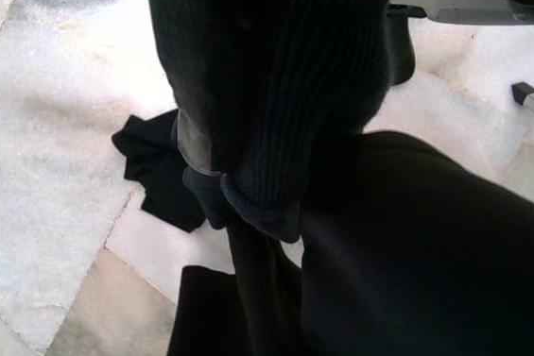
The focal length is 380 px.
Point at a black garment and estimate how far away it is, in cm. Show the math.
Location: (156, 165)
Edge pixels: (143, 121), (170, 223)
Size in the image = √((170 - 143)² + (223 - 121)²) = 106 px
True size ≈ 16.4 cm
Distance = focal length · true size / size in the image = 380 · 16.4 / 106 = 58.8 cm
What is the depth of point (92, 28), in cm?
57.9
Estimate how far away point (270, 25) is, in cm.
6.8
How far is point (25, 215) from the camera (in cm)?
59.1
